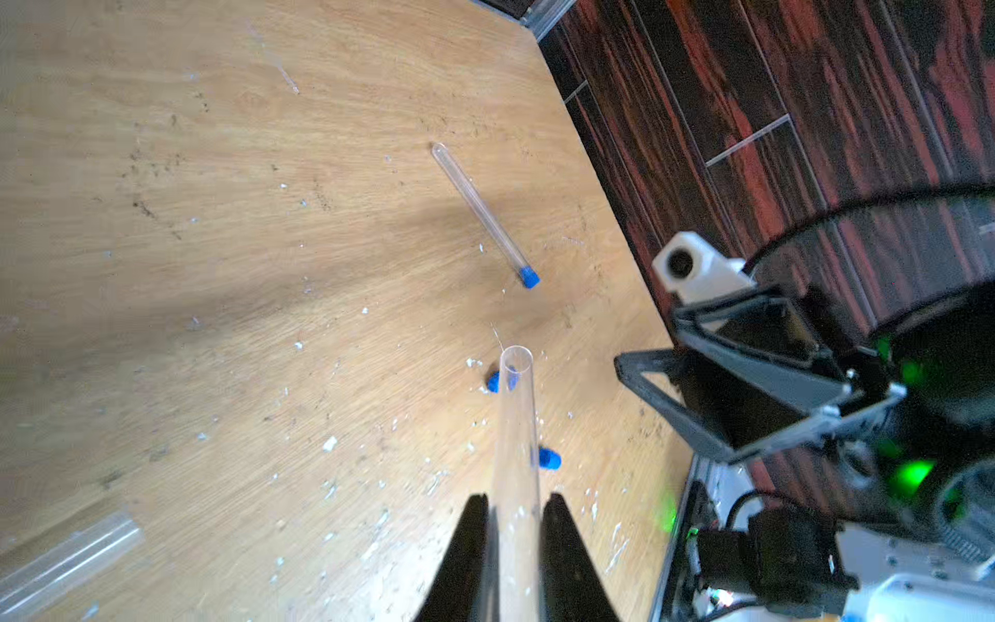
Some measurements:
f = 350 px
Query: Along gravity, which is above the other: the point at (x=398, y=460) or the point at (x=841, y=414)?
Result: the point at (x=841, y=414)
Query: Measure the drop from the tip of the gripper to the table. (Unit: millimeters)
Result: 148 millimeters
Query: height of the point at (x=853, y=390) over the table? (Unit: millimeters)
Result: 220 millimeters
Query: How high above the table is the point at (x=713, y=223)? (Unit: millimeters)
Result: 124 millimeters
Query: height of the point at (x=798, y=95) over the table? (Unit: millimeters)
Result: 272 millimeters
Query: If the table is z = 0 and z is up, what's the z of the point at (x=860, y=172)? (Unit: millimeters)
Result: 299 millimeters
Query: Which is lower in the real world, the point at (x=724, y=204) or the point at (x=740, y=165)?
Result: the point at (x=724, y=204)
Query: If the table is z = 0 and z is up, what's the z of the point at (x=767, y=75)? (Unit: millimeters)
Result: 251 millimeters
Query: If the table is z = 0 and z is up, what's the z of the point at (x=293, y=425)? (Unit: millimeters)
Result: 0 millimeters
